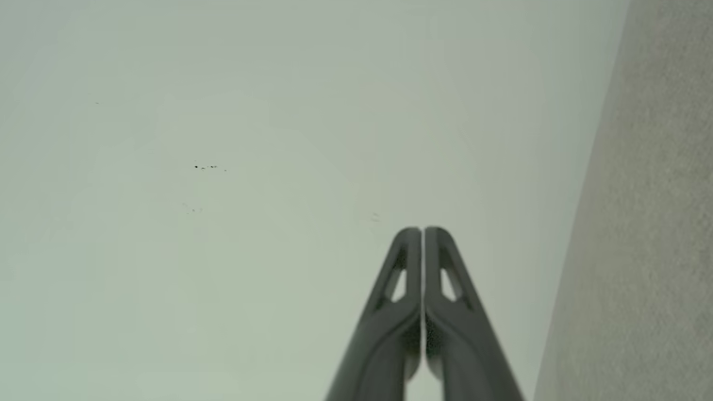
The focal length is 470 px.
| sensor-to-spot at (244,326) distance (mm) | 807 |
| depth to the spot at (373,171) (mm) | 674 |
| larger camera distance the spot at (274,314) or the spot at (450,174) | spot at (274,314) |
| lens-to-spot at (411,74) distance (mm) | 594 |
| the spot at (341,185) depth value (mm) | 691 |
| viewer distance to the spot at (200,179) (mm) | 697 |
